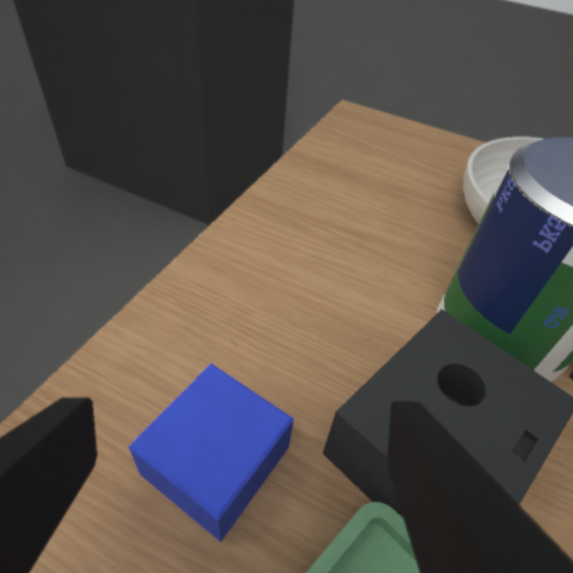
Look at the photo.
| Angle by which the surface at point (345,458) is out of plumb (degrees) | 0 |
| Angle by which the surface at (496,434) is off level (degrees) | 0 |
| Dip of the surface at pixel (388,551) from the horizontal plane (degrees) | 0 |
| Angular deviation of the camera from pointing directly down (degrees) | 43 |
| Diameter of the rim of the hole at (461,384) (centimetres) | 2 |
